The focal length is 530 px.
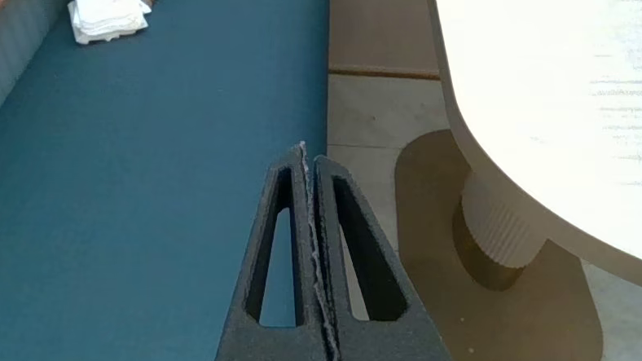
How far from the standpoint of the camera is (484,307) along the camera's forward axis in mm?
1183

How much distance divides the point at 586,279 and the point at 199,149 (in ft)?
3.08

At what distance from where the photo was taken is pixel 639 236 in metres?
0.33

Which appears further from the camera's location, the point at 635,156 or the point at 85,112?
the point at 85,112

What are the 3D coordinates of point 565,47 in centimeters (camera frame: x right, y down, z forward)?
(19.9, -10.9, 46.3)

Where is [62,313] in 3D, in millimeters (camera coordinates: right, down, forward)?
(-304, 157, 594)

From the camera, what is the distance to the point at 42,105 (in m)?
0.84

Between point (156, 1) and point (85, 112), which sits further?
point (156, 1)

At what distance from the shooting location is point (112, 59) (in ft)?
3.05

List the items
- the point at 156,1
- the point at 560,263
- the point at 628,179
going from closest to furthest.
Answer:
the point at 628,179
the point at 156,1
the point at 560,263

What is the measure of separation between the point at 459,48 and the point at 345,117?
47.73 inches

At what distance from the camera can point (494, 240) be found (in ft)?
3.67

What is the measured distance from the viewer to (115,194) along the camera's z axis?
0.72 m

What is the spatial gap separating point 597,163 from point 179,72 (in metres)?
0.71

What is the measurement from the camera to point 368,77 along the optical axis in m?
1.79

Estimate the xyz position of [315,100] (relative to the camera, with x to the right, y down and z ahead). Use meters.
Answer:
(-0.010, -0.133, 0.900)

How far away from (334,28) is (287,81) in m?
0.81

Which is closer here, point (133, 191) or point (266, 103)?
point (133, 191)

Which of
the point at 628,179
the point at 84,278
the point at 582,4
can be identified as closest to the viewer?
the point at 628,179

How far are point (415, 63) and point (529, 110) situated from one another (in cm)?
138.1

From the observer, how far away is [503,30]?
0.48 metres

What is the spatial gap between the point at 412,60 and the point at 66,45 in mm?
1097

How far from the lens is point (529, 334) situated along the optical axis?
1150 mm
